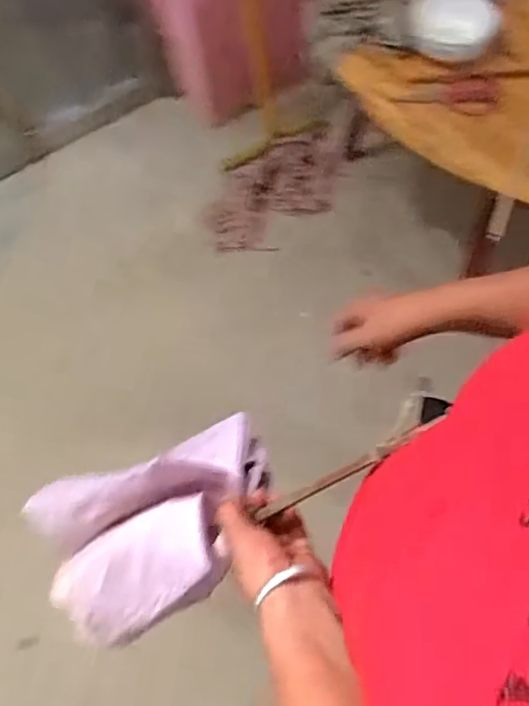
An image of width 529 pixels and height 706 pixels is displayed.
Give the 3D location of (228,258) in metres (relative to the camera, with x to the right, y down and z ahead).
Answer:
(-0.097, -0.256, 1.618)

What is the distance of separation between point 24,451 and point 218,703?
0.755 m

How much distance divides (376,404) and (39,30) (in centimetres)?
137.3

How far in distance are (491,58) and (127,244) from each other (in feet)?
4.271

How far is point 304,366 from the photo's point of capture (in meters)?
1.515

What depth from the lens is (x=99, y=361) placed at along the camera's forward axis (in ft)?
4.884

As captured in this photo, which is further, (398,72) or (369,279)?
(369,279)

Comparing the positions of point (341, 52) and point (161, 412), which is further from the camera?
point (161, 412)

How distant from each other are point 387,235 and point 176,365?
76.7 centimetres

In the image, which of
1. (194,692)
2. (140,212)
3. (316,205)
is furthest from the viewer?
(140,212)

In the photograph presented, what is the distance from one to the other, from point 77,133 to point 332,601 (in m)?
1.882

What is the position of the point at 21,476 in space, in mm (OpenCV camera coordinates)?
(-598, 301, 1516)

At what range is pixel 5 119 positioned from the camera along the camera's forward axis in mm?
1852

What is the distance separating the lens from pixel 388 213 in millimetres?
1783

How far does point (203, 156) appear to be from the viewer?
198.4 cm

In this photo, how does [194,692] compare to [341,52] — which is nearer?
[341,52]

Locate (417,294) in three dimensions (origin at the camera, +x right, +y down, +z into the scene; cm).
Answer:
(14.6, -5.6, 56.8)

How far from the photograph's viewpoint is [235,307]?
1.533 meters

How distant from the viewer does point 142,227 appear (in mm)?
2022

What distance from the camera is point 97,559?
21.74 inches

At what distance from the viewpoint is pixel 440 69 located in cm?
108.3

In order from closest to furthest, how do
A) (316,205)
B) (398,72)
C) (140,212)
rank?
(398,72) < (316,205) < (140,212)

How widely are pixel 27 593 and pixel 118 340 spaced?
653 mm
